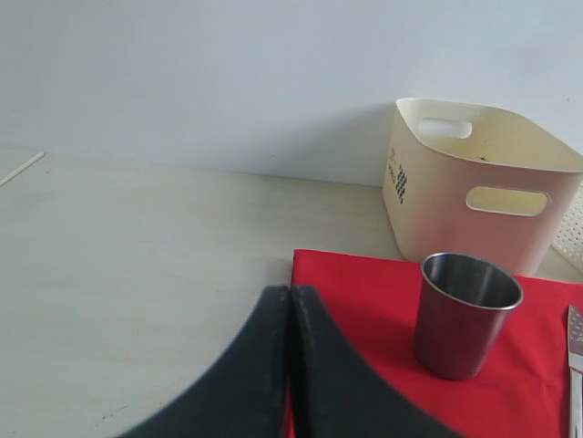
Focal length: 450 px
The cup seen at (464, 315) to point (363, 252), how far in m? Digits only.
0.211
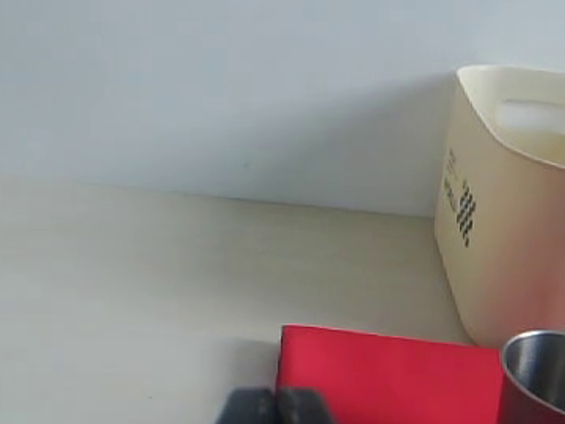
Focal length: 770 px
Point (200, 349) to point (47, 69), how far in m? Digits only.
0.310
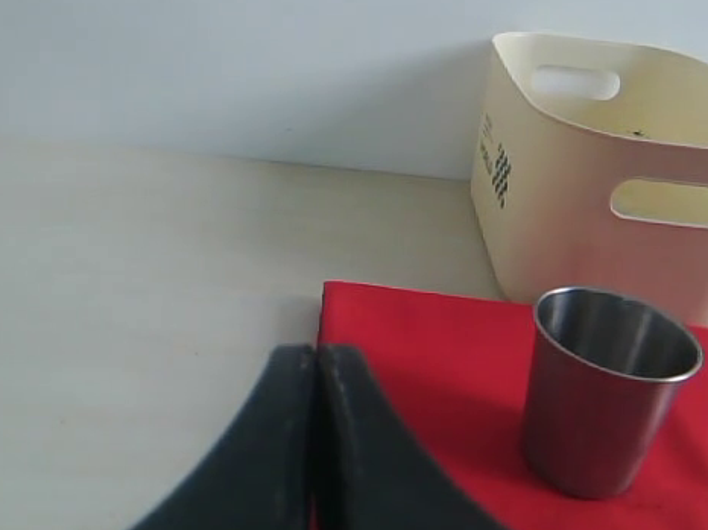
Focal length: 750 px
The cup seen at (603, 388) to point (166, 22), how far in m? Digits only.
0.475
